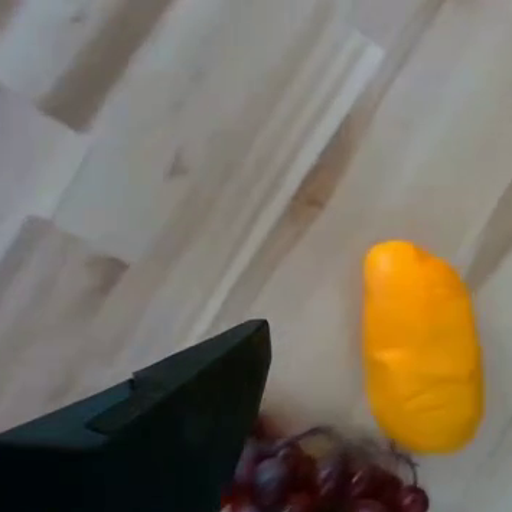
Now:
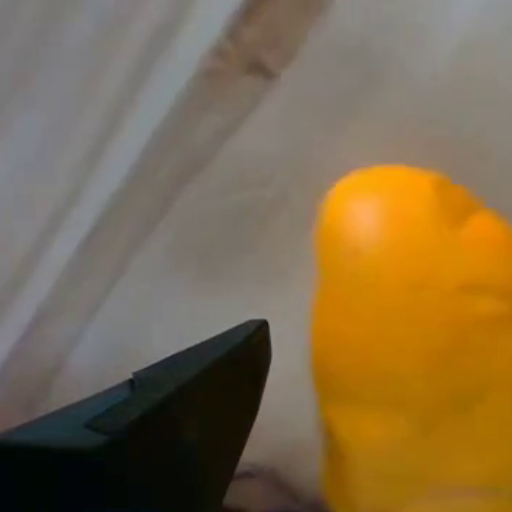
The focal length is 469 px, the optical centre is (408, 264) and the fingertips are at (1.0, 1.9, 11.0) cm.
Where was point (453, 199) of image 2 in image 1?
[421, 252]
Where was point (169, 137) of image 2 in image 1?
[272, 239]
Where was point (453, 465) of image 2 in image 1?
[440, 366]
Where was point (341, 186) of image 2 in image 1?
[372, 252]
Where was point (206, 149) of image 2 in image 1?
[291, 242]
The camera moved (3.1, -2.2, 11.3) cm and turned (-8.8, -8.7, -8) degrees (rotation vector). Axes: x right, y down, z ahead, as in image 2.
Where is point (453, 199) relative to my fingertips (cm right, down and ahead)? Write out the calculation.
In image 1: (421, 252)
Lens distortion: small
With the camera's turn undone = (421, 252) rotated by (8.8, 8.7, 8) degrees = (501, 185)
Shift in x = 501 - 453 = 48 px
Pixels from centre = 501 - 408 = 93 px
Depth = (focal length * move right - pixels from centre * move ahead) / shift = (469 * 3.1 - 93 * 11.3) / 48 = (1453.9 - 1050.9) / 48 = 403 / 48 = 8.4 cm
Right of the camera = (x - centre x) * depth / focal length = (453 - 408) * 8.4 / 469 = 0.8 cm
Down from the camera = (y - centre y) * depth / focal length = (199 - 264) * 8.4 / 469 = -1.2 cm
From the fingertips = (right, down, depth) - fingertips = (0.8, -1.2, 8.4) - (1.0, 1.9, 11.0) = (-0.2, -3.1, -2.6) cm
If I closed now, would that point be between the fingertips? no
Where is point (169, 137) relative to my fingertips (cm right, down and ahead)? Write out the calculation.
In image 1: (272, 239)
Lens distortion: small
With the camera's turn undone = (272, 239) rotated by (8.8, 8.7, 8) degrees = (354, 154)
Shift in x = 354 - 169 = 185 px
Pixels from centre = 354 - 408 = -54 px
Depth = (focal length * move right - pixels from centre * move ahead) / shift = (469 * 3.1 - (-54) * 11.3) / 185 = (1453.9 - (-610.2)) / 185 = 2064.1 / 185 = 11.2 cm
Right of the camera = (x - centre x) * depth / focal length = (169 - 408) * 11.2 / 469 = -5.7 cm
Down from the camera = (y - centre y) * depth / focal length = (137 - 264) * 11.2 / 469 = -3.0 cm
From the fingertips = (right, down, depth) - fingertips = (-5.7, -3.0, 11.2) - (1.0, 1.9, 11.0) = (-6.7, -4.9, 0.2) cm
If I closed now, would that point be between the fingertips? no
